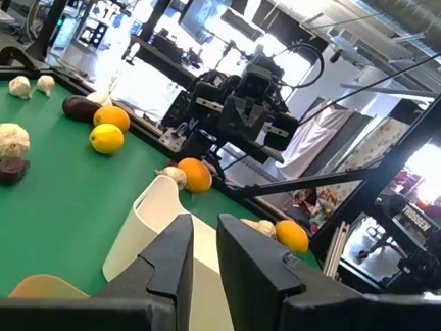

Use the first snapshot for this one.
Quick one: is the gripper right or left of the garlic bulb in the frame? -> right
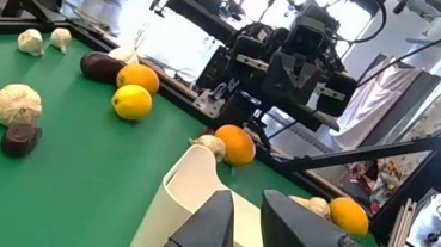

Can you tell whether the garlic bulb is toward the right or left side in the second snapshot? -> left
